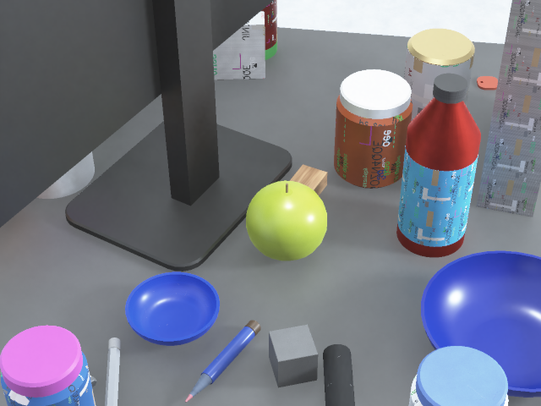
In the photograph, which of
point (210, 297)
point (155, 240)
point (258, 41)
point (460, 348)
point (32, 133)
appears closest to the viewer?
point (460, 348)

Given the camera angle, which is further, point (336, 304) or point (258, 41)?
point (258, 41)

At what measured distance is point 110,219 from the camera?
1007 mm

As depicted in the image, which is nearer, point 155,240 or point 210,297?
point 210,297

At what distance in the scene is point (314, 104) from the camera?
1178mm

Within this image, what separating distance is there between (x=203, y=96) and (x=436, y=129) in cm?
23.6

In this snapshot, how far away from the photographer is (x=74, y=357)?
26.94 inches

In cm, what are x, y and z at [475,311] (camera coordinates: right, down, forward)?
(19.2, 10.2, 91.2)

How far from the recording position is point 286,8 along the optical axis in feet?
9.971

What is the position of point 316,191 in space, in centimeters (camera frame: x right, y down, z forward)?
(4.9, -1.2, 103.8)

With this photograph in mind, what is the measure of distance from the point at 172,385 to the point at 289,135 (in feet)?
1.246

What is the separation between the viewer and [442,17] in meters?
2.990

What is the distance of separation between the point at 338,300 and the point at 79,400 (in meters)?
0.314

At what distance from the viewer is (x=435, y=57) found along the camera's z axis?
41.42 inches

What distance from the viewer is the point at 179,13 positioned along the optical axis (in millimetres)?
879

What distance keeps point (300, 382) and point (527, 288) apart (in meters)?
0.238

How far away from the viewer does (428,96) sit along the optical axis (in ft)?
3.536
